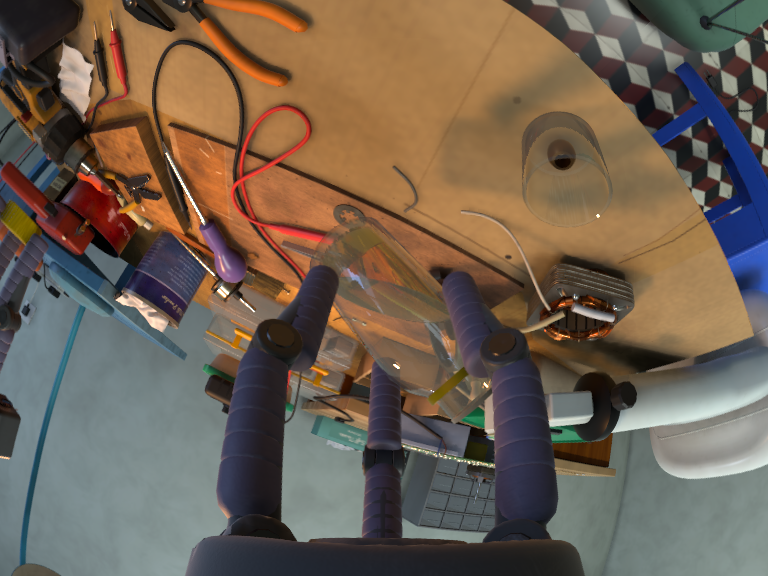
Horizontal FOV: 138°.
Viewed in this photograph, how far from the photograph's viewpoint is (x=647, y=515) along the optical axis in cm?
128.2

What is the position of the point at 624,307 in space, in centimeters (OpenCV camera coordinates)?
(17.8, 1.4, 18.9)

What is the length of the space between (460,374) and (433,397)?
15 mm

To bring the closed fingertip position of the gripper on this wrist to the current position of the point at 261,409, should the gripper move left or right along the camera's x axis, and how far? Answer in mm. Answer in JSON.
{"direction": "left", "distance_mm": 29}

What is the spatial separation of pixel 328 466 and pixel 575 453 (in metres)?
0.868

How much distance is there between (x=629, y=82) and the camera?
490 mm

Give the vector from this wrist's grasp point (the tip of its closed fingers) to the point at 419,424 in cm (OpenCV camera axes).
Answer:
(5.1, 18.7, 31.5)

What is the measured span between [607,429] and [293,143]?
1.176 ft

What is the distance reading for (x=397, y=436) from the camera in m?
0.116

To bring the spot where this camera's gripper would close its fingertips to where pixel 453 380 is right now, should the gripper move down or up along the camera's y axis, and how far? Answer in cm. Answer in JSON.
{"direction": "down", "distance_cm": 1.8}

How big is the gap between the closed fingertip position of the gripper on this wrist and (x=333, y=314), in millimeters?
320

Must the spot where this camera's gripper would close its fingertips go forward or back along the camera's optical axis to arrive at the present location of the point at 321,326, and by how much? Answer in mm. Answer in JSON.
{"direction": "back", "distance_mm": 30}

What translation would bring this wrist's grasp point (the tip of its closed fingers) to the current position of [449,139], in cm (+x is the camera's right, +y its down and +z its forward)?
(3.5, -10.0, 3.3)

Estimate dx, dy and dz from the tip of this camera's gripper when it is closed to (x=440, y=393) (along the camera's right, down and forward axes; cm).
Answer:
(2.0, 2.4, -1.3)

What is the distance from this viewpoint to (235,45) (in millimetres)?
135

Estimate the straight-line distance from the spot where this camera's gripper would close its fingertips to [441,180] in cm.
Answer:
10.9

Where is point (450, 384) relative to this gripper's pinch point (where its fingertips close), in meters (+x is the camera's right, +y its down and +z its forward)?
(0.023, 0.019, -0.014)

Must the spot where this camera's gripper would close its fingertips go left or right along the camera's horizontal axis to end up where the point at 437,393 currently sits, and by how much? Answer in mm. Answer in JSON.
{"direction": "right", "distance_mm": 19}

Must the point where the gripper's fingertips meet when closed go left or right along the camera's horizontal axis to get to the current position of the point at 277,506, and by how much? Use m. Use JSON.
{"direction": "left", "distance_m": 0.023}

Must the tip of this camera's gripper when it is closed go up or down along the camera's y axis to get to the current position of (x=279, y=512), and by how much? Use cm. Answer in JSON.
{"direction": "down", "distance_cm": 2.8}
